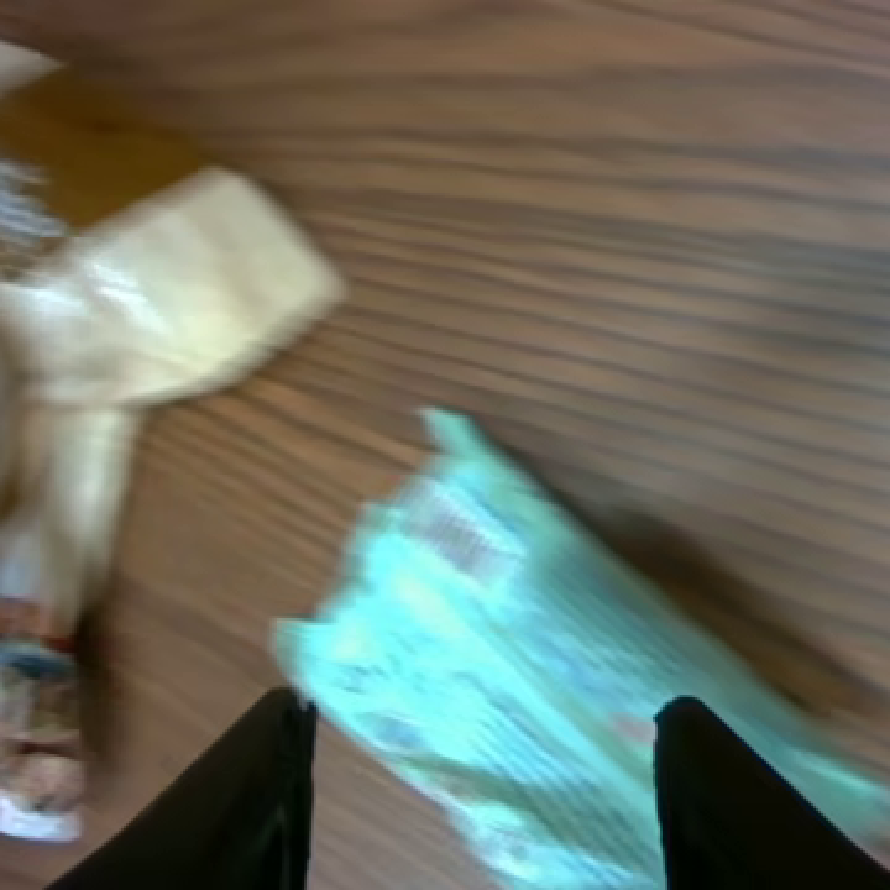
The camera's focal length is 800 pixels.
Q1. is it lined up with the mint-green plastic packet within 1 in or not
Yes or no?
A1. No

Q2. What's the approach-axis offset to the mint-green plastic packet from the fingertips?
A2. 3.1 in from the fingertips.

